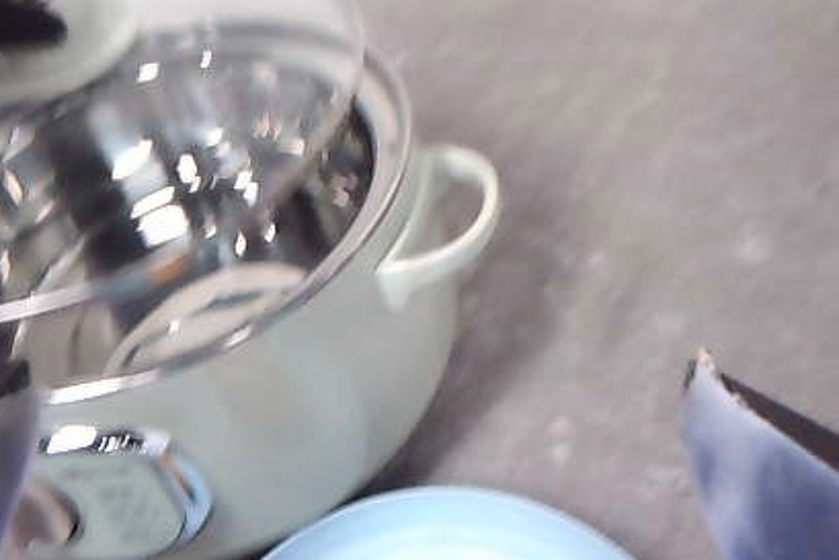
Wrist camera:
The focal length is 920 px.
Seen in the photo, is the plate at (x=425, y=558) positioned left or right of the lid at (x=122, y=148)?
Right
Should the gripper go down or up in the frame to widen its gap from the plate at (x=425, y=558)?
Up
As seen in the frame, should the lid at (x=122, y=148) be carried up or down to reach the plate at (x=425, y=558)?
Down
